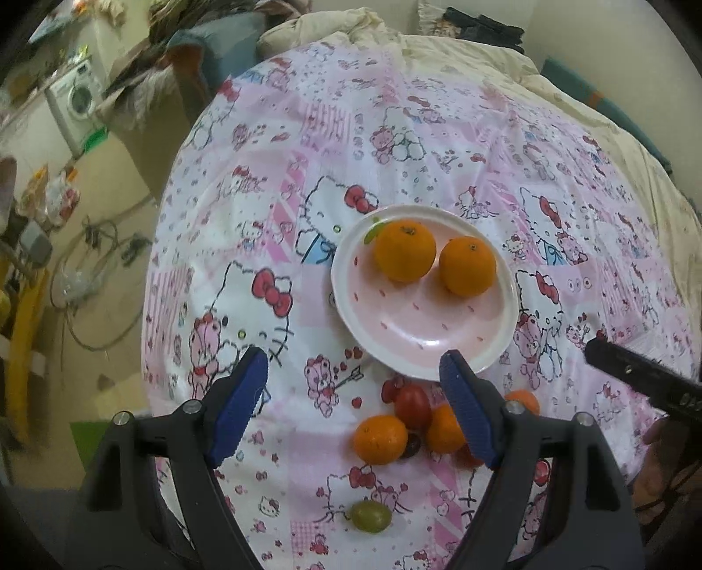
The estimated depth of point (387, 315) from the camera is twenty-six centimetres.
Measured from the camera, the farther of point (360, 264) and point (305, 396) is point (360, 264).
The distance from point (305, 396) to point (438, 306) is sixteen centimetres.
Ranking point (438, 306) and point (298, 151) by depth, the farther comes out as point (298, 151).
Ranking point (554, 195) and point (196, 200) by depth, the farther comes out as point (554, 195).
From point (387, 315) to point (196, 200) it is twenty-eight centimetres.
